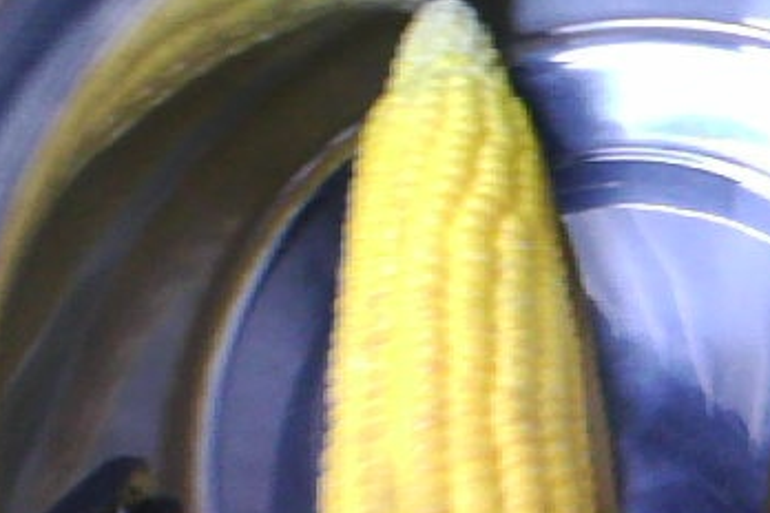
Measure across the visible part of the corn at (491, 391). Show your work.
Real span: about 5.3 cm
Edge pixels: (326, 391), (598, 391)
Apparent span = 598 - 326 = 272 px
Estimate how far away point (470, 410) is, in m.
0.19
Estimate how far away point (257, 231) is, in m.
0.26
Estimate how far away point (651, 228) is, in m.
0.26
